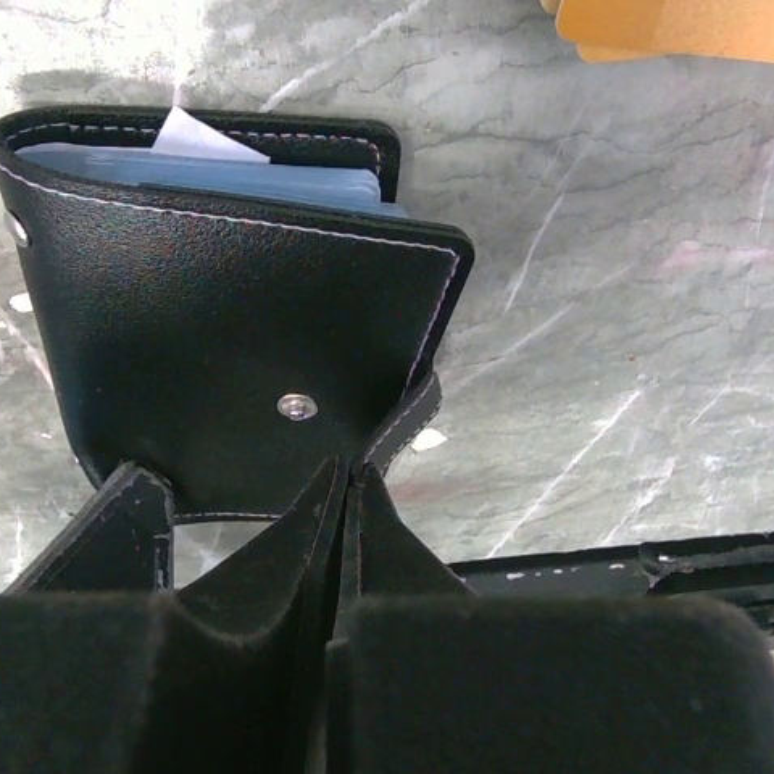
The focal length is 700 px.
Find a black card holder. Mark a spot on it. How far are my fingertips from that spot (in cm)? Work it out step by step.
Where the fingertips would meet: pixel (348, 472), depth ~ 14.9 cm
Black card holder: pixel (228, 302), depth ~ 13.3 cm
Forward = object depth - fingertip depth = 13.3 - 14.9 = -1.6 cm
Right of the fingertips ~ -2.2 cm
Down from the fingertips ~ -3.4 cm
Distance = sqrt(forward**2 + right**2 + down**2) = sqrt((-1.6)**2 + (-2.2)**2 + (-3.4)**2) = 4.4 cm
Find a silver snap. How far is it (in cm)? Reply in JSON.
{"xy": [299, 407], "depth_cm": 15.8}
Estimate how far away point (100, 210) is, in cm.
11.5
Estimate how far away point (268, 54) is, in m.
0.12
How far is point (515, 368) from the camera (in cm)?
17.8
